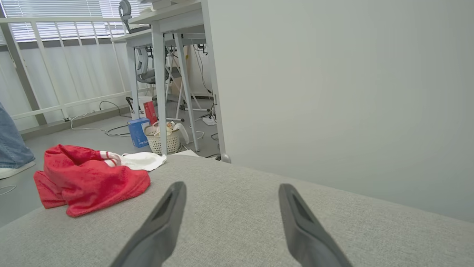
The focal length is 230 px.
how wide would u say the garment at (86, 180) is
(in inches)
5.3 in
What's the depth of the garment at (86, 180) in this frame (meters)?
0.344 m
